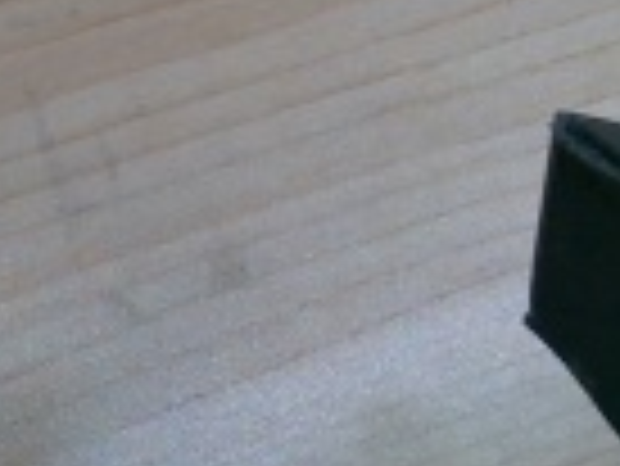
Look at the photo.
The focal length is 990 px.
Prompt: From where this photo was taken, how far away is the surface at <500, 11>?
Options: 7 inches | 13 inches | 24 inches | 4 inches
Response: 7 inches

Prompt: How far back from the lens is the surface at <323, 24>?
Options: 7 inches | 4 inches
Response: 7 inches

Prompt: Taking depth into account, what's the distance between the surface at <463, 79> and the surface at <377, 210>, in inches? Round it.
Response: 1 inch.

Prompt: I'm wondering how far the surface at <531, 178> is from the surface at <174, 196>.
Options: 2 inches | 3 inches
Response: 2 inches

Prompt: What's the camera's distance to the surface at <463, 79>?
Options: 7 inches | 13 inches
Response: 7 inches

